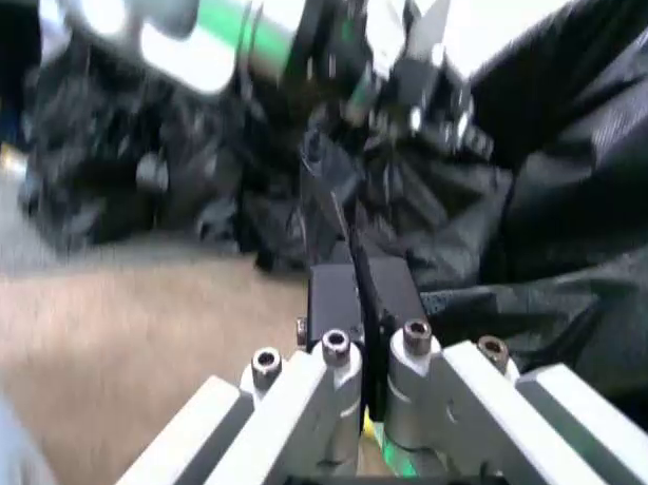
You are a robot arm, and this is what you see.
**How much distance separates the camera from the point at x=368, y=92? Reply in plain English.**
Relative to the camera, the point at x=368, y=92 sits at a depth of 8.6 in.

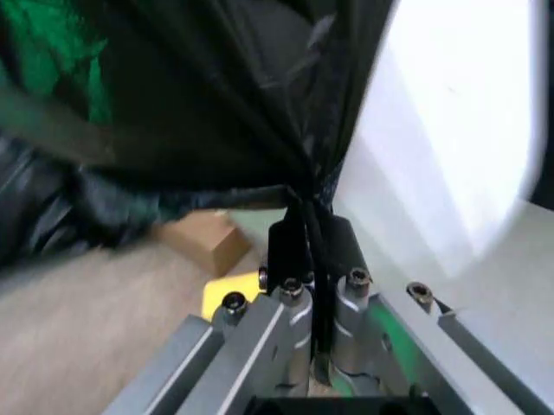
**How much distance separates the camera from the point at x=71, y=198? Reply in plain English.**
Relative to the camera, the point at x=71, y=198 sits at a depth of 23.7 in.

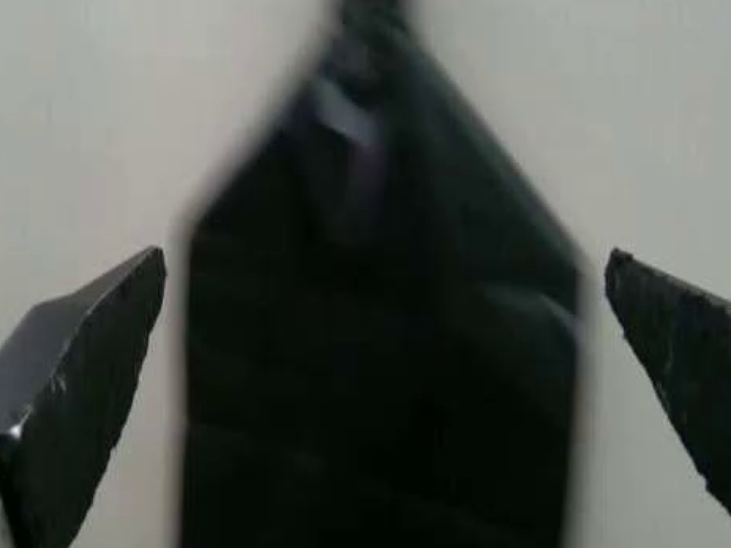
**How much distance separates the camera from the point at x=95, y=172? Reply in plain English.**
Relative to the camera, the point at x=95, y=172 sits at a depth of 17.8 in.

